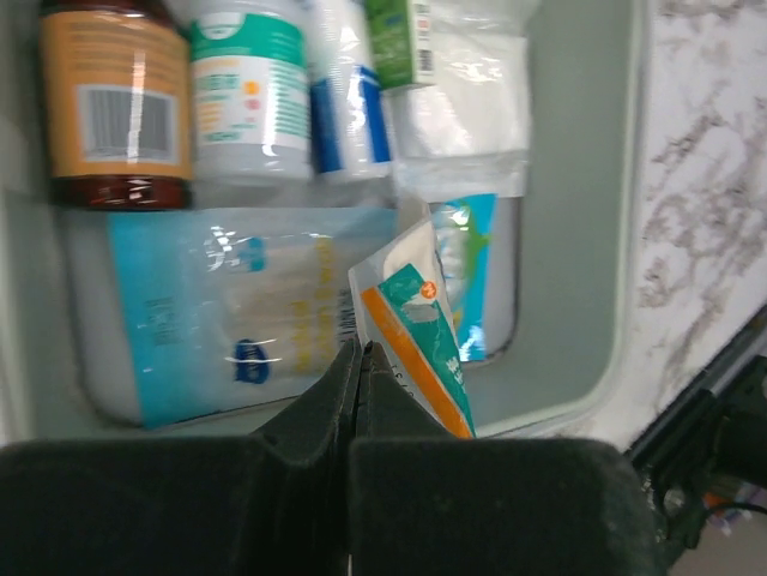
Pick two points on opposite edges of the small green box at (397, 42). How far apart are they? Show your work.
Actual size ≈ 2.6 cm
Edges: (372, 45), (430, 40)
Apparent size = sqrt((430 - 372)^2 + (45 - 40)^2) = 58 px
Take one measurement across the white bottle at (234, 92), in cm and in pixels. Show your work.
Actual size ≈ 4.1 cm
Edges: (194, 94), (306, 90)
Apparent size = sqrt((306 - 194)^2 + (94 - 90)^2) = 112 px
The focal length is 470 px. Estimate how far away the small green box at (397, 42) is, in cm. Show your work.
Depth = focal length * actual size / apparent size = 470 * 2.6 / 58 = 21.1 cm
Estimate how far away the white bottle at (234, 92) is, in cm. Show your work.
Depth = focal length * actual size / apparent size = 470 * 4.1 / 112 = 17.2 cm
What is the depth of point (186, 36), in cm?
16.3
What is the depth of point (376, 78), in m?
0.20
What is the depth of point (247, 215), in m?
0.19
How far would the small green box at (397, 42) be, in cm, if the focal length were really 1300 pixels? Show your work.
Depth = focal length * actual size / apparent size = 1300 * 2.6 / 58 = 58.3 cm
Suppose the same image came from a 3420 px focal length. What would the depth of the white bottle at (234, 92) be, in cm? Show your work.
Depth = focal length * actual size / apparent size = 3420 * 4.1 / 112 = 125.2 cm
